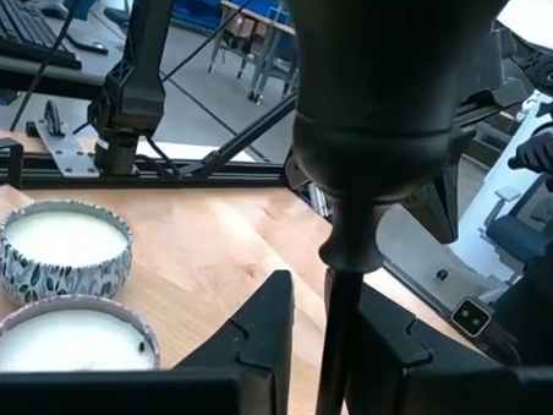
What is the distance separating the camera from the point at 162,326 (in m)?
0.206

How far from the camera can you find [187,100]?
4.102 meters

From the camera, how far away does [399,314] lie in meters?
0.077

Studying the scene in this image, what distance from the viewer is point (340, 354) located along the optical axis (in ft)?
0.272

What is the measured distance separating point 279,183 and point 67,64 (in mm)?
481

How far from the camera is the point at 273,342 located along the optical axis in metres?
0.066

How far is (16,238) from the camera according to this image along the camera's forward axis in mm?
179

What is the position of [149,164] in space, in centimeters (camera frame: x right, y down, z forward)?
(-20.7, -7.0, 64.2)

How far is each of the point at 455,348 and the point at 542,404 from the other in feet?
0.091

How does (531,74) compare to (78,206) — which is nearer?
(78,206)

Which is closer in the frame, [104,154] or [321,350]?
[321,350]

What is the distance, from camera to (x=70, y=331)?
0.146m

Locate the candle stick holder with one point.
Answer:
(368, 173)

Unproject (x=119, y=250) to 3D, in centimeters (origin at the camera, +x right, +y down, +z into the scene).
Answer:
(-7.9, 2.2, 19.7)

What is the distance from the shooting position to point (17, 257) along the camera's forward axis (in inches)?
6.47

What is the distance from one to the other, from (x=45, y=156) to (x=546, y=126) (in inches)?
32.20

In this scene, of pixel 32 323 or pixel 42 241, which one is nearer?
pixel 32 323

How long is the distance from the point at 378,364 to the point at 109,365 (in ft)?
0.362
